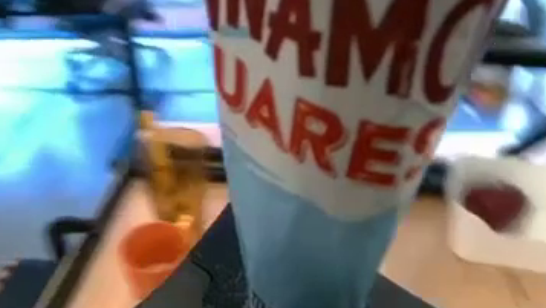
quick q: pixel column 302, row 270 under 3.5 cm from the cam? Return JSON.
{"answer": false}

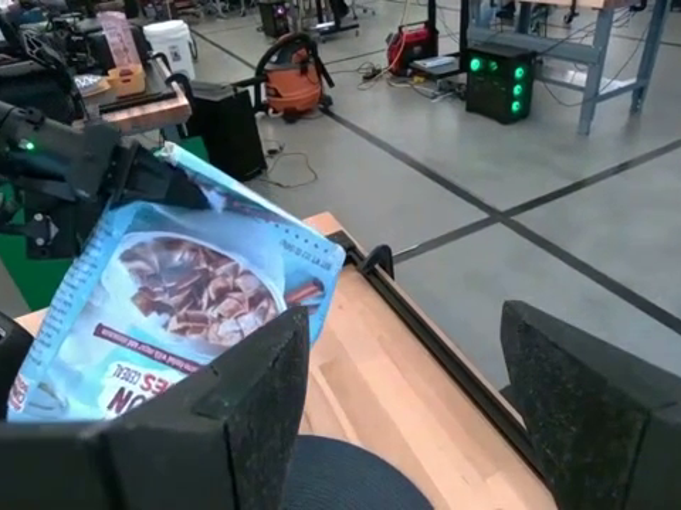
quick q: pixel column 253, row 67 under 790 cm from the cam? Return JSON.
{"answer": true}

